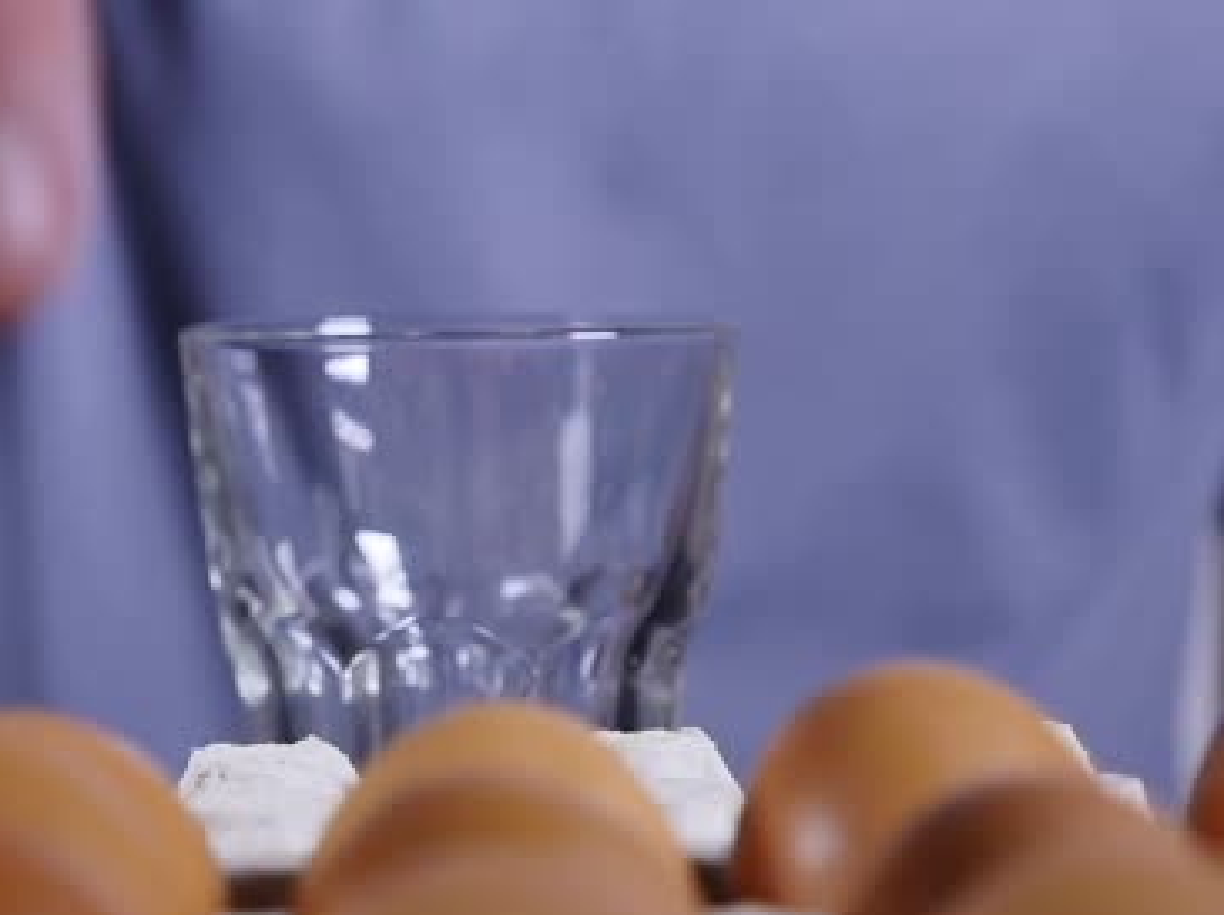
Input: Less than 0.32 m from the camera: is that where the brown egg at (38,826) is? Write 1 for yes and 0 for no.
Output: 0
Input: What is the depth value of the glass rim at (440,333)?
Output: It's about 0.599 m away.
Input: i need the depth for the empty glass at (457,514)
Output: Estimated at 0.603 m.
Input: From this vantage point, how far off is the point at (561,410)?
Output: It's about 0.597 m away.
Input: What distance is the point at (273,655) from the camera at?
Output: I'd estimate 0.632 m.
